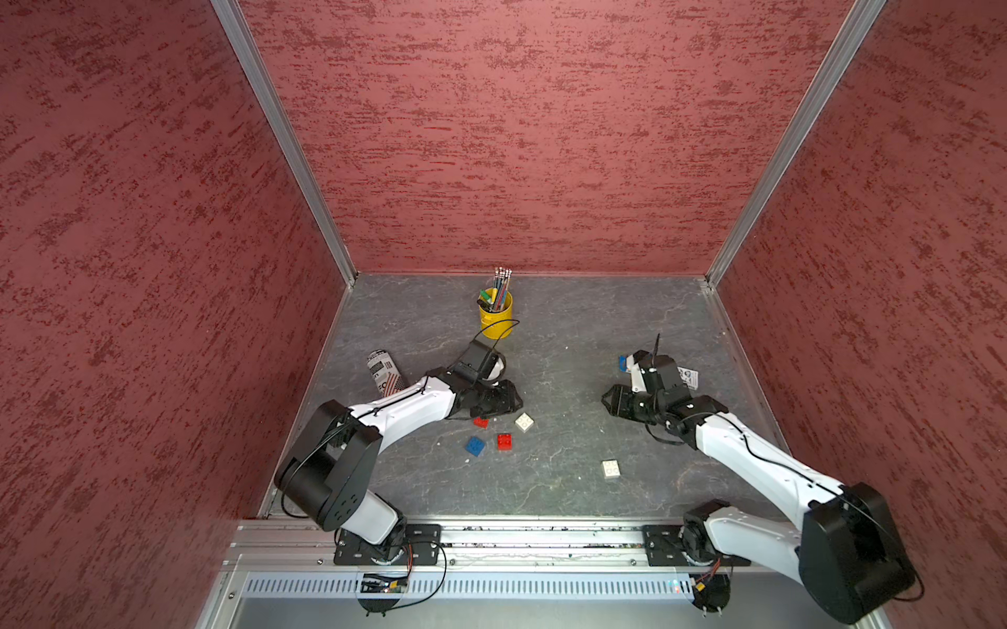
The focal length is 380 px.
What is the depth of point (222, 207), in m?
0.726
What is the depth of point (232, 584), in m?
0.717
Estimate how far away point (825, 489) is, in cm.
44.6
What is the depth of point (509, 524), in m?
0.793
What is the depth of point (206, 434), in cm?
68.8
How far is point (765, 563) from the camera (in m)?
0.540
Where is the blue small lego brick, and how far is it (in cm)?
(474, 445), 87.3 cm
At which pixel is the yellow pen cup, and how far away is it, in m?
(496, 326), 1.021 m
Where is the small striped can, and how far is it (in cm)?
(386, 375), 96.2 cm
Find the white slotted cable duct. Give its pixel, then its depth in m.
(320, 586), 0.716 m
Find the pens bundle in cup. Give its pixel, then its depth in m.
(493, 300), 1.018 m
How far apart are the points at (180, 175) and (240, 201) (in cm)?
13.8
